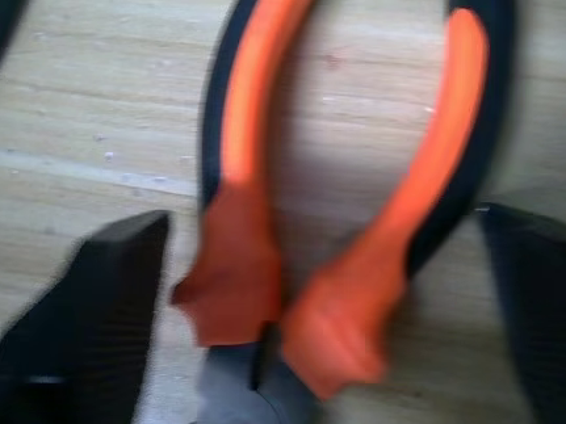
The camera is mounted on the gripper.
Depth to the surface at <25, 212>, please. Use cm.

12.7 centimetres

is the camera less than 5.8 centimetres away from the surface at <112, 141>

no

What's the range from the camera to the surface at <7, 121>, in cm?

13.1 centimetres

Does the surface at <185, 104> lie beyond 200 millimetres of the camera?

no

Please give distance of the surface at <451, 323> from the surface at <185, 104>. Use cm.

7.8 centimetres

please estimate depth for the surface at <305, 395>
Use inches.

3.8 inches

